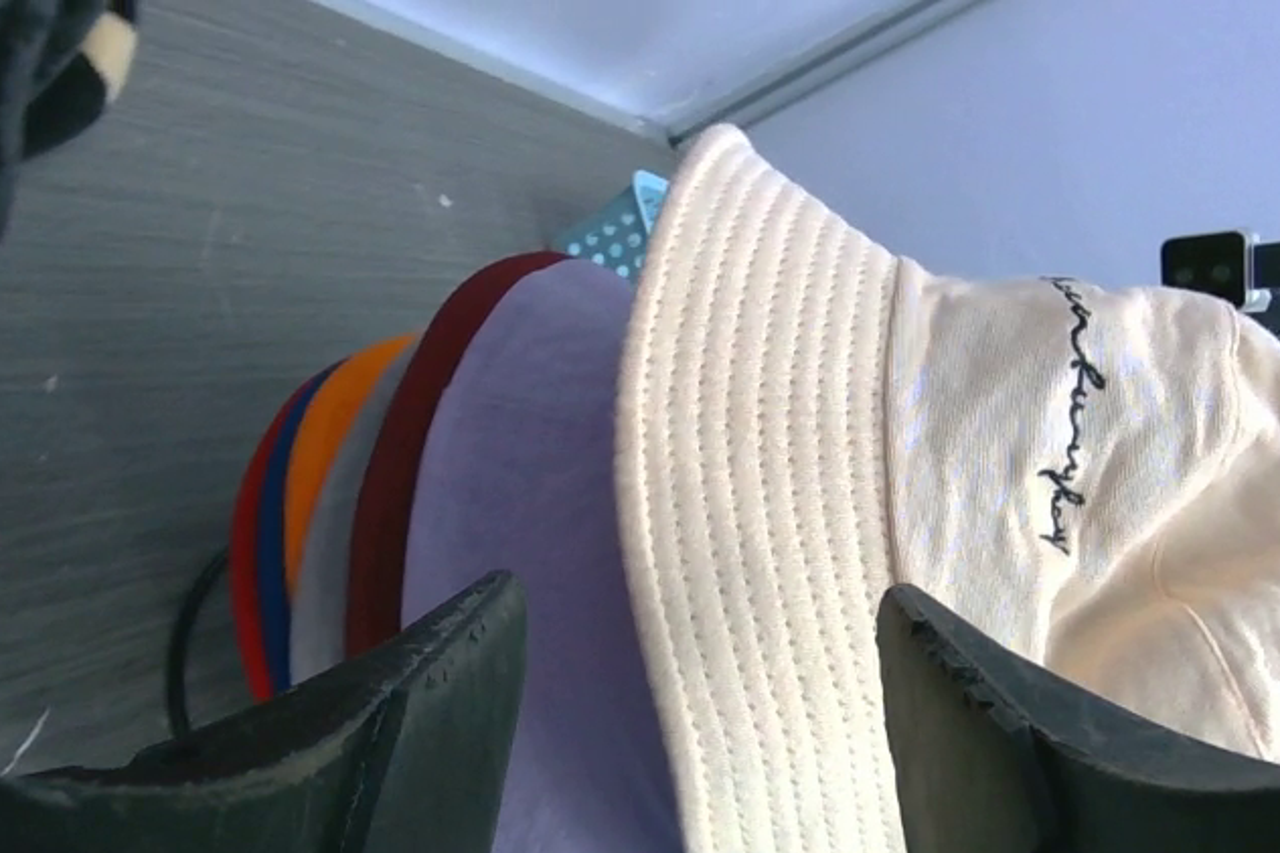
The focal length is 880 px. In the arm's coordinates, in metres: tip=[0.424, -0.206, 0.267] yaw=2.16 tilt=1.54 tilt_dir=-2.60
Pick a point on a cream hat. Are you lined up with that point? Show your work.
Cream hat: pixel (987, 507)
Spot straight below the gripper: (25, 825)
Gap right in the image ≈ 0.053 m
Gap up in the image ≈ 0.034 m
Image right, in the arm's axes = (cos(yaw), sin(yaw)) = (cos(2.16), sin(2.16)) = (-0.556, 0.831)
Image up, in the arm's axes = (-sin(yaw), cos(yaw)) = (-0.831, -0.556)
Move = gap right × image right + gap up × image up = 0.053 × (-0.556, 0.831) + 0.034 × (-0.831, -0.556) = (-0.058, 0.025) m
Target = tip + move = (0.424, -0.206) + (-0.058, 0.025) = (0.366, -0.181) m
Length of the move = √((-0.058)² + 0.025²) = 0.063 m
Lined up (within 0.02 m)? 0.063 ≥ 0.02, so no
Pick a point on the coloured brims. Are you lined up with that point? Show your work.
Coloured brims: pixel (318, 527)
Spot straight below the gripper: (25, 825)
Gap right in the image ≈ -0.010 m (measured in the arm's xy plane; from this camera angle, the point appears right of the landing spot)
Gap up in the image ≈ 0.051 m
Image right, in the arm's axes = (cos(yaw), sin(yaw)) = (cos(2.16), sin(2.16)) = (-0.556, 0.831)
Image up, in the arm's axes = (-sin(yaw), cos(yaw)) = (-0.831, -0.556)
Move = gap right × image right + gap up × image up = -0.010 × (-0.556, 0.831) + 0.051 × (-0.831, -0.556) = (-0.037, -0.037) m
Target = tip + move = (0.424, -0.206) + (-0.037, -0.037) = (0.387, -0.243) m
Length of the move = √((-0.037)² + (-0.037)²) = 0.052 m
Lined up (within 0.02 m)? 0.052 ≥ 0.02, so no
